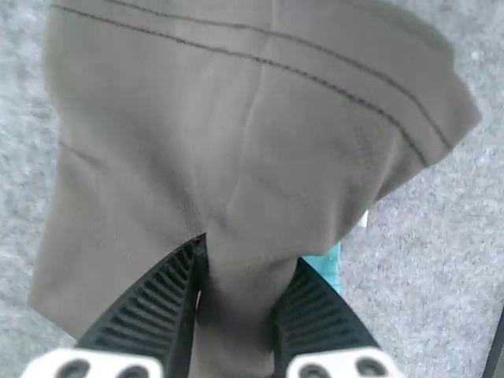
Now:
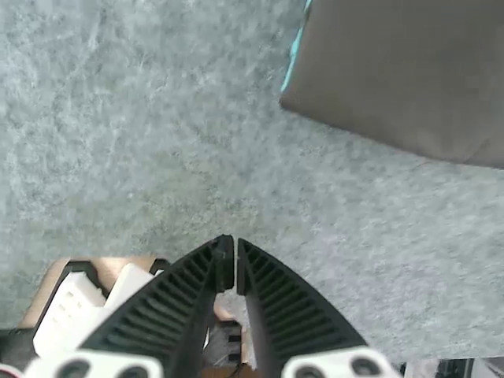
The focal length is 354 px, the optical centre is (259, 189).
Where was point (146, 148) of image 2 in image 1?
out of view
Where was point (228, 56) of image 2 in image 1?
[20, 231]
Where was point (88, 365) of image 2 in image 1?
on the gripper
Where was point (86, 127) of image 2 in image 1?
out of view
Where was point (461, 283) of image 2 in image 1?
out of view
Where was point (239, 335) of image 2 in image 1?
out of view
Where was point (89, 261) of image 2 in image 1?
out of view
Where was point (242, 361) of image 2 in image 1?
out of view
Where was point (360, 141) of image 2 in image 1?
hidden
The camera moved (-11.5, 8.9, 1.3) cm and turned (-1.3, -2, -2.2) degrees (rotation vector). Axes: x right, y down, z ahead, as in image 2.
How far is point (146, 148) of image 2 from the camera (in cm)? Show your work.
In image 1: out of view, so can't triangulate
Depth ≈ 21.1 cm
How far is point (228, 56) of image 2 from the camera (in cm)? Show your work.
In image 1: (20, 231)
Lens distortion: small
Corrected for the turn = (20, 231) rotated by (1.3, 2, 2.2) degrees = (37, 213)
Disparity in x = 37 - 228 = -191 px
Pixels from centre = 37 - 259 = -222 px
Depth = (focal length × move right - pixels from centre × move ahead) / disparity = (354 × (-11.5) - (-222) × 1.3) / (-191) = (-4071 - (-288.6)) / (-191) = -3782.4 / (-191) = 19.8 cm
